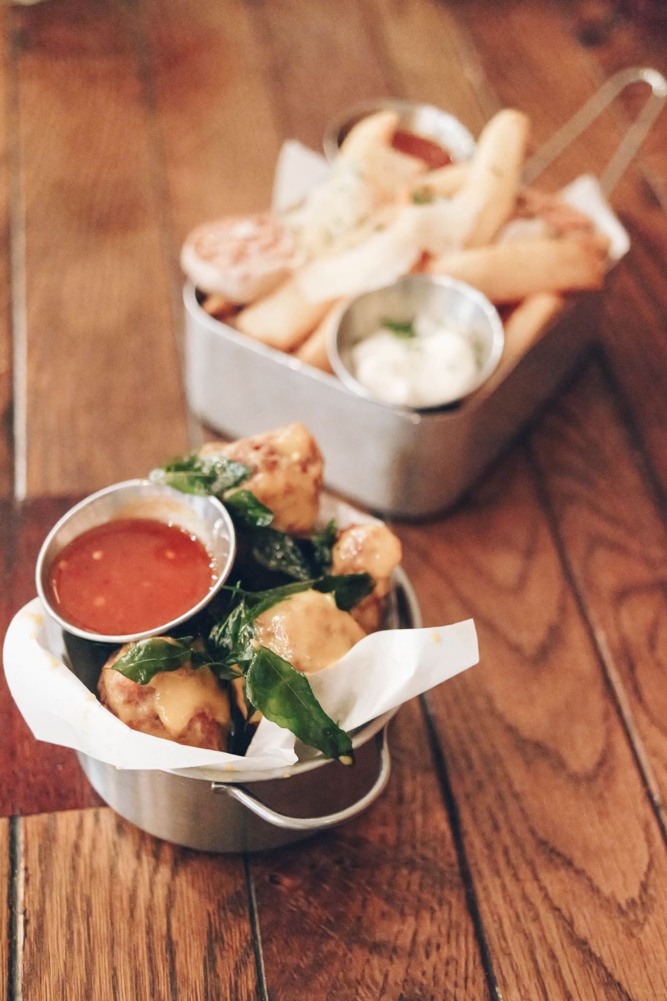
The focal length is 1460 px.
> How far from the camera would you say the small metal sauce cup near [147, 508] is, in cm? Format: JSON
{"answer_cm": 48.1}
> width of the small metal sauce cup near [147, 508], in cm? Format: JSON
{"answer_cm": 6.5}
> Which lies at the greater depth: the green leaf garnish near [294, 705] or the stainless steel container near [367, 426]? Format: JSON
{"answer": "stainless steel container"}
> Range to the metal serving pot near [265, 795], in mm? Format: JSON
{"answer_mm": 431}
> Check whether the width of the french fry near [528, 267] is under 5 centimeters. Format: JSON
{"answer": true}
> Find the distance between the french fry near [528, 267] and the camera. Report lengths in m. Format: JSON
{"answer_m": 0.591}
